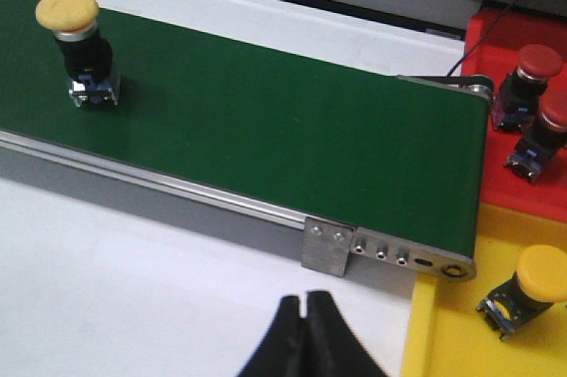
Q1. What's the actual width across the red button seen at (540, 62)? [m] Number only.
A1. 0.035

